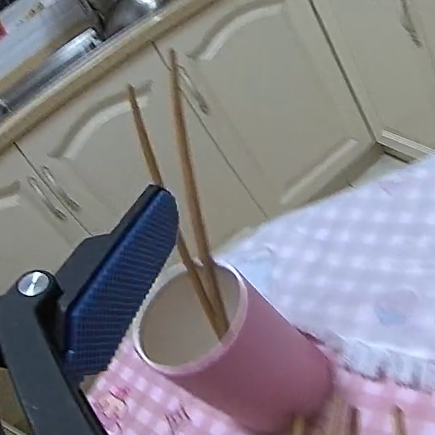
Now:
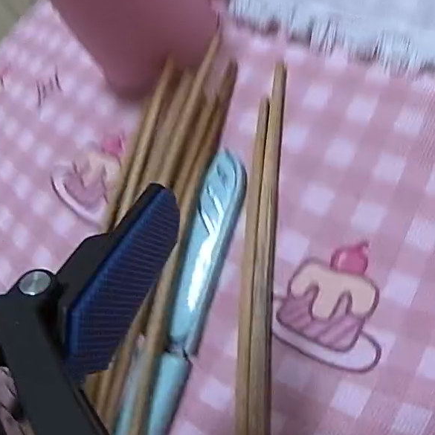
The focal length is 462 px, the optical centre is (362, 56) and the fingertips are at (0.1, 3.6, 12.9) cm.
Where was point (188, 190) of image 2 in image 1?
out of view
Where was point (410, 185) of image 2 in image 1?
out of view
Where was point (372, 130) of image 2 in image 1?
out of view
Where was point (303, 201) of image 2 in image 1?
out of view
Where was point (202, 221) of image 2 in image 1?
out of view
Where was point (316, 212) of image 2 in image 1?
out of view
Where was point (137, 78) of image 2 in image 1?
[270, 426]
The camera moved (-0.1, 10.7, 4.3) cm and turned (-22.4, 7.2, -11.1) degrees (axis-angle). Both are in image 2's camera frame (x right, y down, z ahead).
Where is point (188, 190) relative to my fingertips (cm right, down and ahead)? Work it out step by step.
In image 1: out of view, so can't triangulate
Depth ≈ 19.0 cm
Right of the camera ≈ -7.8 cm
Down from the camera ≈ 6.0 cm
Offset = (right, down, depth) − fingertips = (-7.8, 6.0, 19.0) − (0.1, 3.6, 12.9) = (-7.9, 2.4, 6.1) cm
Between the fingers? no
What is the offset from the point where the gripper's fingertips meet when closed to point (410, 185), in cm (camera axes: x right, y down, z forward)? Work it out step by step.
In image 1: out of view, so can't triangulate
Depth ≈ 18.9 cm
Right of the camera ≈ 2.0 cm
Down from the camera ≈ 5.5 cm
Offset = (right, down, depth) − fingertips = (2.0, 5.5, 18.9) − (0.1, 3.6, 12.9) = (1.9, 1.9, 6.0) cm
Between the fingers? no
